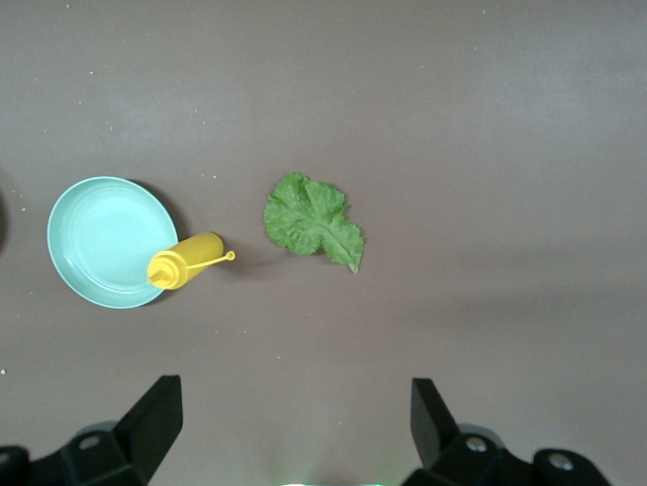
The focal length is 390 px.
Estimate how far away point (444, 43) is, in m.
0.52
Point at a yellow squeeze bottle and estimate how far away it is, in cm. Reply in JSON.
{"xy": [178, 263], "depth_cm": 44.4}
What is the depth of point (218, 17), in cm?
52.7
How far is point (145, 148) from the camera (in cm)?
56.6
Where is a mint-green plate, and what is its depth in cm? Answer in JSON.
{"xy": [108, 225], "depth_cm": 58.8}
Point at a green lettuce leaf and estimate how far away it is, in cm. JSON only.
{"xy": [304, 220], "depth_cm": 56.4}
